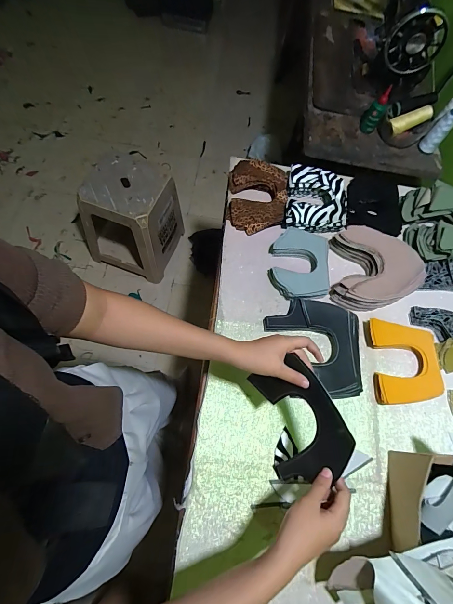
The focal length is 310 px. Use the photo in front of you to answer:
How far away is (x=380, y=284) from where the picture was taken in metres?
0.62

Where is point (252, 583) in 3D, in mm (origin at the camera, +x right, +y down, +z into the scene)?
(28, 299, 330)

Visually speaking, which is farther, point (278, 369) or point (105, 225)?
point (105, 225)

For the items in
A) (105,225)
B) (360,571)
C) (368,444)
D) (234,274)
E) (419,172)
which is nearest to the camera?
(360,571)

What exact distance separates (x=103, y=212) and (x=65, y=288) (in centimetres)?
87.5

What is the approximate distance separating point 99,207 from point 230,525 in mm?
1013

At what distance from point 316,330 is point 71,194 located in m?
1.39

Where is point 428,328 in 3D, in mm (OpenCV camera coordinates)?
(414, 54, 638)

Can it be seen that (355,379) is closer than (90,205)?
Yes

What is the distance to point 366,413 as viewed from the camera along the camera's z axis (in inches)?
22.60

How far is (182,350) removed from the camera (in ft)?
1.43

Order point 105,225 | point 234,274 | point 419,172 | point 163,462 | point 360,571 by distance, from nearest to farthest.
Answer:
point 360,571 → point 234,274 → point 419,172 → point 163,462 → point 105,225

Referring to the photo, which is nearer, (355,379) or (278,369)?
(278,369)

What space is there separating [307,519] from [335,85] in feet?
3.40

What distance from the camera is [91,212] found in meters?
1.12

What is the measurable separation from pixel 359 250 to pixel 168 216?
81.4 centimetres

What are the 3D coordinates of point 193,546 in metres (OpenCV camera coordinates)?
(-0.049, 0.367, 0.467)

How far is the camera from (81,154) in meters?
1.54

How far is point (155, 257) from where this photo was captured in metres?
1.26

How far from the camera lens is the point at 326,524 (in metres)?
0.37

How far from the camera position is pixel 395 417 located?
575 millimetres

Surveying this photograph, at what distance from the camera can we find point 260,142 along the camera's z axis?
159.6 centimetres

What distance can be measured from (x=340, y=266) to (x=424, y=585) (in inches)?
20.71
